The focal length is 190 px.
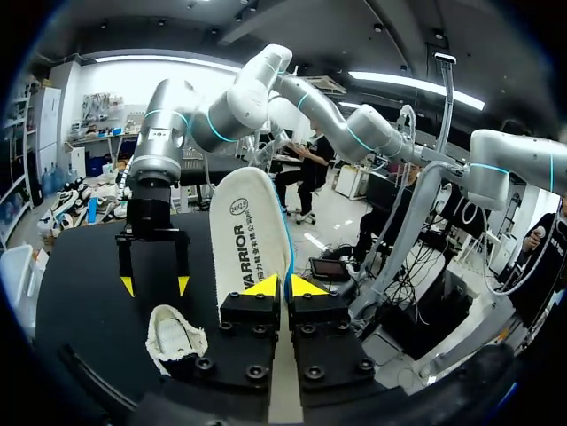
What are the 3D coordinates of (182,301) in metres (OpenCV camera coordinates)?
(-0.222, 0.202, 0.327)

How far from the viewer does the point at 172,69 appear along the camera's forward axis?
2737 millimetres

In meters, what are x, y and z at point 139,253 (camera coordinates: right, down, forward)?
(-0.409, 0.126, 0.397)

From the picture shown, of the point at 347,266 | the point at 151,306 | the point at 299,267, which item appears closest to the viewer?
the point at 151,306

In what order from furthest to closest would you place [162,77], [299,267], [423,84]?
[162,77] > [423,84] > [299,267]

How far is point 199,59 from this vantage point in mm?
2871

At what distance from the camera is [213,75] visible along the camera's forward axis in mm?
3550

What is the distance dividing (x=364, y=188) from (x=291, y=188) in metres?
2.08

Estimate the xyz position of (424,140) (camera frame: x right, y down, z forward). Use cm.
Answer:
(401.0, -194.7, 402.9)

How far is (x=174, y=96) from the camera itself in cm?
25.8

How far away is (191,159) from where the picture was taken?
1128 mm

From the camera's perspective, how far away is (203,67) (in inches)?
126.25

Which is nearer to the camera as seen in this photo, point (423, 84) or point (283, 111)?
point (423, 84)

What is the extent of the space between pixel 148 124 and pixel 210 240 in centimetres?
39.6

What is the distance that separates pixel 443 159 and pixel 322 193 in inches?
129.76

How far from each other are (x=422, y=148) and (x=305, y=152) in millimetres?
1602

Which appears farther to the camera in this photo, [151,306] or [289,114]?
[289,114]

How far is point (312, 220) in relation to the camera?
253.5 centimetres

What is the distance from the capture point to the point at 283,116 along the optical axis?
480.1 cm

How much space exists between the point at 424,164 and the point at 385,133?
421mm

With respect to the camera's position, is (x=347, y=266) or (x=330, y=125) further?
(x=347, y=266)

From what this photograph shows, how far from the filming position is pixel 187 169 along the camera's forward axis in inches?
43.68

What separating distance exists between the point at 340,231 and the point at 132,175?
2555 mm
